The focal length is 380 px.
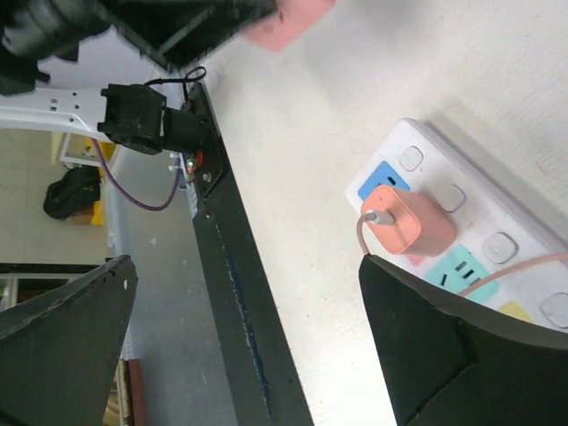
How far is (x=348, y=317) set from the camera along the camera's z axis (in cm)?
33.5

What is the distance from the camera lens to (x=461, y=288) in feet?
0.78

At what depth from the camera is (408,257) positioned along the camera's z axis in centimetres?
26.5

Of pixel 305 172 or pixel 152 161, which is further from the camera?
pixel 152 161

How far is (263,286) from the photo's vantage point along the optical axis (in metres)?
0.43

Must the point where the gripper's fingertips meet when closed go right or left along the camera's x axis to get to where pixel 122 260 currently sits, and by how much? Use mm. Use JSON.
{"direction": "left", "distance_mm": 42}

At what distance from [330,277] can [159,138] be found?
1.013 ft

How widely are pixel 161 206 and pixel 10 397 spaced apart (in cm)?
61.3

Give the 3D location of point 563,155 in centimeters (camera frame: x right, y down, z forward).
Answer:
(15.8, -3.3, 23.1)

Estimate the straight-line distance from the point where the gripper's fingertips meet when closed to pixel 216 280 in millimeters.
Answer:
373

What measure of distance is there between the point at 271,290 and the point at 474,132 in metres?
0.25

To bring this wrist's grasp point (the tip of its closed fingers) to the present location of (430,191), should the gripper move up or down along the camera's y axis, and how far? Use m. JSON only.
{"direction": "up", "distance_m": 0.031}

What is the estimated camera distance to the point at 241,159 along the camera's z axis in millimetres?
487

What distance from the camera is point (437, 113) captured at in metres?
0.29

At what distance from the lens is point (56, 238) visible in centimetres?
287.6

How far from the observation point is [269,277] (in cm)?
42.4

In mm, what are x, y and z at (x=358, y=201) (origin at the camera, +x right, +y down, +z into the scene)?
(57, -10, 302)

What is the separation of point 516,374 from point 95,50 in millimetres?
841

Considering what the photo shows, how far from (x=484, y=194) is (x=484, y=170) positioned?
0.04 m

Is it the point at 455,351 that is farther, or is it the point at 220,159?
the point at 220,159

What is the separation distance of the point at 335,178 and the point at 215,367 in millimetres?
300

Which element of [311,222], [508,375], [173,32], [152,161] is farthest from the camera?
[152,161]

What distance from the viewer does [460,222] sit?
24.1 centimetres

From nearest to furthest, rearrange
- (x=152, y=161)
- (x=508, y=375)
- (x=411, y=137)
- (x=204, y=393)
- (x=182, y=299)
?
(x=508, y=375)
(x=411, y=137)
(x=204, y=393)
(x=182, y=299)
(x=152, y=161)

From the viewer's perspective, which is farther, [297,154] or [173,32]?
[297,154]

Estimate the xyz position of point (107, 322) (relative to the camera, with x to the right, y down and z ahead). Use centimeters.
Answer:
(-5.5, 3.4, 11.5)

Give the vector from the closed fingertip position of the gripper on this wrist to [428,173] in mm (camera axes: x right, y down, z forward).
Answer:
(108, -43, 111)
